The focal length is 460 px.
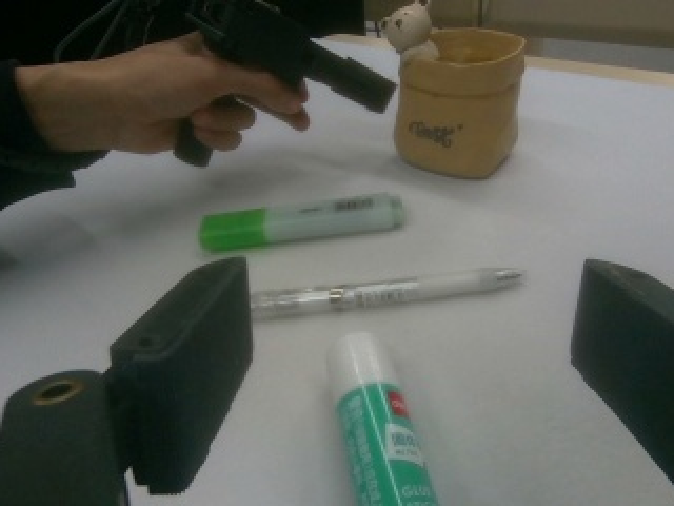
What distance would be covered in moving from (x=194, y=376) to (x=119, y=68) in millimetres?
251

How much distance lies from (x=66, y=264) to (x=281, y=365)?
17.1 cm

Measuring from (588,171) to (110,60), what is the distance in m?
0.304

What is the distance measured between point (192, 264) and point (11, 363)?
0.098m

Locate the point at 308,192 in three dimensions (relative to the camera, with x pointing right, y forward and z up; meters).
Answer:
(-0.019, 0.322, 0.042)

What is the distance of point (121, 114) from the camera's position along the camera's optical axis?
0.274 m

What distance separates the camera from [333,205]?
0.274 m

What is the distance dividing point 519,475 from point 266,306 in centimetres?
13.3

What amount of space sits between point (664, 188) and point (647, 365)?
252 millimetres

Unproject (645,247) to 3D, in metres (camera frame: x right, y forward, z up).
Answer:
(0.164, 0.231, 0.003)

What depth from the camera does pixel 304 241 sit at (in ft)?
0.914

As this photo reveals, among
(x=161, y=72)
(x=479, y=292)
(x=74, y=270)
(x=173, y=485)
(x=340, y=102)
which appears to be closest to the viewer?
(x=173, y=485)

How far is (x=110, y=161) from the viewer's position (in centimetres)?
40.4

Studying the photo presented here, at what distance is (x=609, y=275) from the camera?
0.085 m

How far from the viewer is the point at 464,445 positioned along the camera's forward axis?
167mm

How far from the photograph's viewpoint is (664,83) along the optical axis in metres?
0.425

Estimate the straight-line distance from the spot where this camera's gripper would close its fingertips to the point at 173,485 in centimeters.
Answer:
6.5

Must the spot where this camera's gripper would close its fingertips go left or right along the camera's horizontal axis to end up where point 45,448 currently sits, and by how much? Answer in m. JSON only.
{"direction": "left", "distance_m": 0.050}

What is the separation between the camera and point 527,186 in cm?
29.0

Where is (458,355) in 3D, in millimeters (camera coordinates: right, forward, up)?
(53, 198, -45)

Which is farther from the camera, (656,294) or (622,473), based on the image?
(622,473)

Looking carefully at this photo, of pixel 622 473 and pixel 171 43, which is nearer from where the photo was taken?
pixel 622 473

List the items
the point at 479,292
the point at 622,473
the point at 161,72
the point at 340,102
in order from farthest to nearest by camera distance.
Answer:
the point at 340,102 → the point at 161,72 → the point at 479,292 → the point at 622,473

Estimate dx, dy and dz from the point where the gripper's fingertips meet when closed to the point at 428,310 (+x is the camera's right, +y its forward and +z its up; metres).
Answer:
(0.028, 0.109, -0.022)

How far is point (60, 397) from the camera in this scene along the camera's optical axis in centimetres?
6.3

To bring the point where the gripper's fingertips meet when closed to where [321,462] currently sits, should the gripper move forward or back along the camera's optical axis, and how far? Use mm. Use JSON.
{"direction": "forward", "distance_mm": 59}

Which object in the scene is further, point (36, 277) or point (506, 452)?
point (36, 277)
